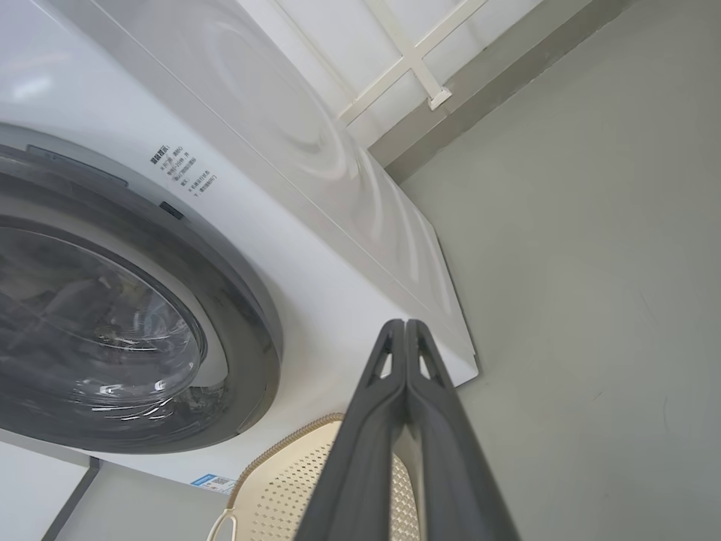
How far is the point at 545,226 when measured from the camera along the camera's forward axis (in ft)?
1.938

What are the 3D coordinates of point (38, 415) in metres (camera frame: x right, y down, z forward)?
(-0.428, 0.193, 0.506)

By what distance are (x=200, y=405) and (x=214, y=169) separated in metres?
0.310

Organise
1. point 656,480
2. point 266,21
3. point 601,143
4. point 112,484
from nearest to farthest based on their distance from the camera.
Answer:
point 656,480
point 601,143
point 266,21
point 112,484

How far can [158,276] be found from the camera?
32.8 cm

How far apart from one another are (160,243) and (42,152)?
0.101 meters

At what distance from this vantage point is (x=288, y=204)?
13.42 inches

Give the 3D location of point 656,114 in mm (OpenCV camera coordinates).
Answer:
(493, -261, 552)

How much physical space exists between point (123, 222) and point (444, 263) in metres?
0.511

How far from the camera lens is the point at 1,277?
1.273 feet

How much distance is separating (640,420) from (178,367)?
20.88 inches

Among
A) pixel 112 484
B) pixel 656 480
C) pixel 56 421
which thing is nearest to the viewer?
pixel 656 480

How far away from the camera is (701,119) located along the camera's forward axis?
483 millimetres

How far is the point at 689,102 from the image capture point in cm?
51.4

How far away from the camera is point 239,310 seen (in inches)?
13.83

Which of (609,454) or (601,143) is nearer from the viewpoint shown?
(609,454)

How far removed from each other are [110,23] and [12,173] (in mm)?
131

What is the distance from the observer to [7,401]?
0.494m

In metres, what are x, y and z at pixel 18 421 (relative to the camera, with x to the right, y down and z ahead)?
(-0.442, 0.196, 0.490)

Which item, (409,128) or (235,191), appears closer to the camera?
(235,191)

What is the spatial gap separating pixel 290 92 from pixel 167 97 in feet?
0.846

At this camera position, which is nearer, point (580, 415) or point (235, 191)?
point (235, 191)

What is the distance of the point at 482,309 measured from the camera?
1.927 ft
